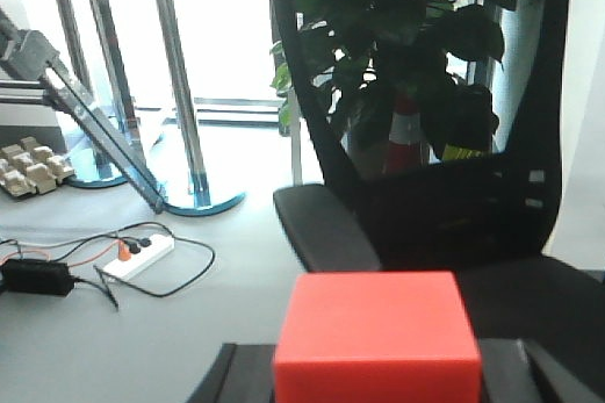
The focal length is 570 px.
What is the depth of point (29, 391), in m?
1.34
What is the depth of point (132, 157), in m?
1.79
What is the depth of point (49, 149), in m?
2.22
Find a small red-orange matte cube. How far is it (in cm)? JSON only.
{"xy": [376, 388], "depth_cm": 9.5}
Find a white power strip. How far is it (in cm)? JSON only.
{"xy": [136, 258], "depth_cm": 176.8}
